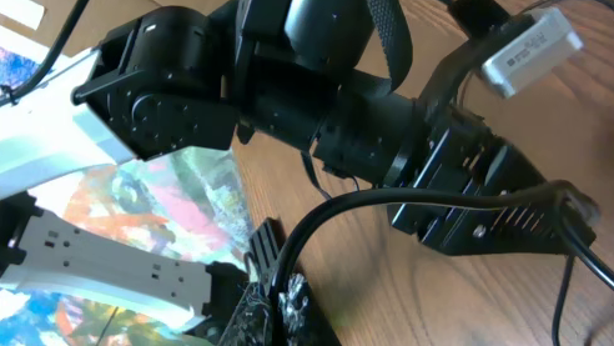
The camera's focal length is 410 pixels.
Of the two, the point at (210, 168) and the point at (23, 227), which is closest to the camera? The point at (23, 227)
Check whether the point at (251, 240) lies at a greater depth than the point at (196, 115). Yes
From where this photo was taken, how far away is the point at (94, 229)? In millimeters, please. ~1052 mm
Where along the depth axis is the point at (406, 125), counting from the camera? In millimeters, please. ~222 mm
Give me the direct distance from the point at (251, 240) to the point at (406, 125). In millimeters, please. ~522 mm
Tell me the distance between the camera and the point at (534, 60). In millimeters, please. ~209 mm
